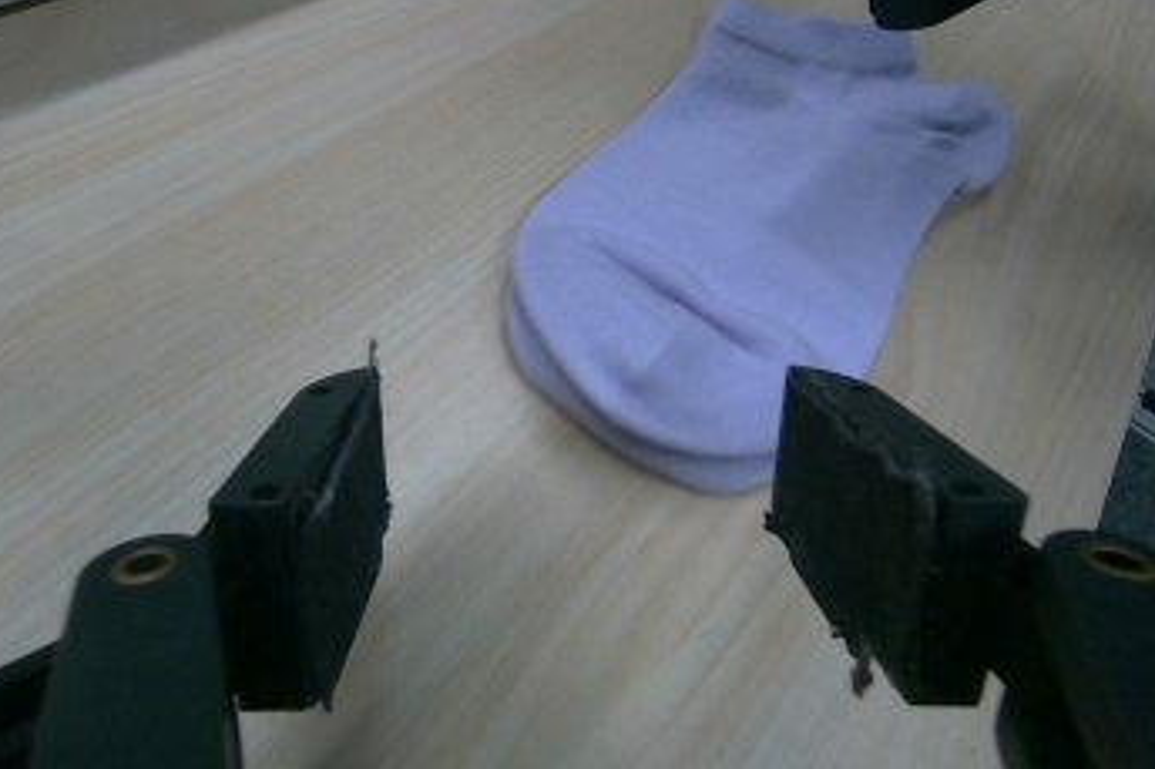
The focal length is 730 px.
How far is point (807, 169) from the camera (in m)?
0.21
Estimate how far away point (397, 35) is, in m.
0.20
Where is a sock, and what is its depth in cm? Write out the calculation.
Pixel: (757, 246)
Endpoints: (611, 140), (888, 329)
Apparent span = √((888 - 611)² + (329 - 140)²) = 335 px
Actual span ≈ 8.7 cm
Depth = focal length × actual span / apparent span = 730 × 8.7 / 335 = 19.0 cm
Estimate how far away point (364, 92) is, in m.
0.19
